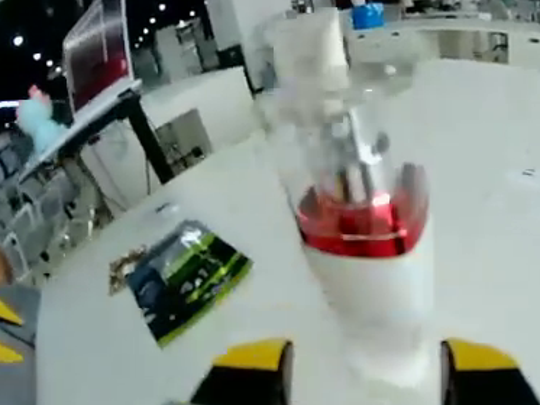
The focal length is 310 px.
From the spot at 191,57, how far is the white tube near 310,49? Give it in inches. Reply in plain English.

Measured point to point, the spot at 191,57 and the white tube near 310,49 are 238.2in apart.

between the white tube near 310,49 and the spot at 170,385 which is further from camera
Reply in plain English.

From the camera's viewpoint, the farther of the white tube near 310,49 and the spot at 170,385 is the spot at 170,385.

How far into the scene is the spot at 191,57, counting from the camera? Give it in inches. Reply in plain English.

Seen from the camera, the spot at 191,57 lies at a depth of 208.8in.

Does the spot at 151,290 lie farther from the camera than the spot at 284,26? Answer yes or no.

Yes.

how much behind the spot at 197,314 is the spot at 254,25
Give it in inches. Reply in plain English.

The range offset of the spot at 254,25 beyond the spot at 197,314 is 146.5in.

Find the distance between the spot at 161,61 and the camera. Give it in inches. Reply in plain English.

In camera coordinates, the spot at 161,61 has a depth of 203.2in.

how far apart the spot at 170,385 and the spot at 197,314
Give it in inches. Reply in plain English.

As the crow flies, the spot at 170,385 to the spot at 197,314 is 2.6in.

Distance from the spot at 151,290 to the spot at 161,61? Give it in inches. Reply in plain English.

The spot at 161,61 and the spot at 151,290 sit about 234.8in from each other.

